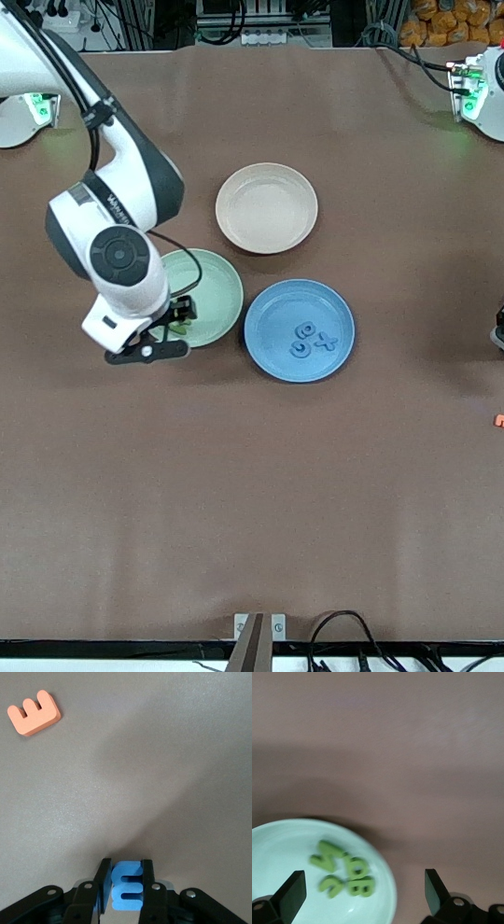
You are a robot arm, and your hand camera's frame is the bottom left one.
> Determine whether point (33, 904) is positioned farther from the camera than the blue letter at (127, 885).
no
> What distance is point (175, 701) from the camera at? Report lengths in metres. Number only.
0.144
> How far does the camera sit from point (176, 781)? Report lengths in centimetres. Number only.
14.9
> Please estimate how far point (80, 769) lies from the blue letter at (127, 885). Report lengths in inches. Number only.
3.6
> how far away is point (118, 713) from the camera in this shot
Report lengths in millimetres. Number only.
148
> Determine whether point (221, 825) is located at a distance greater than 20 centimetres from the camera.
no
